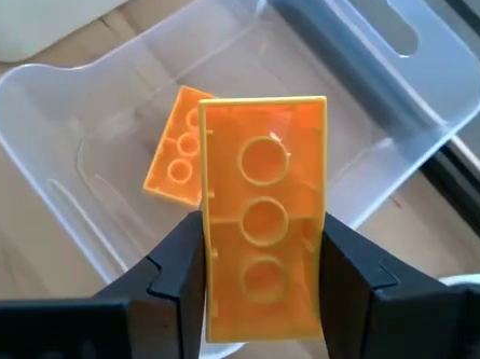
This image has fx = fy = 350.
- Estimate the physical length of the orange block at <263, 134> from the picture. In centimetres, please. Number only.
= 6.1
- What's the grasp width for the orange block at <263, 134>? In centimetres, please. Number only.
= 3.0
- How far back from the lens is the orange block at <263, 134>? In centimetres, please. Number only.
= 8.8
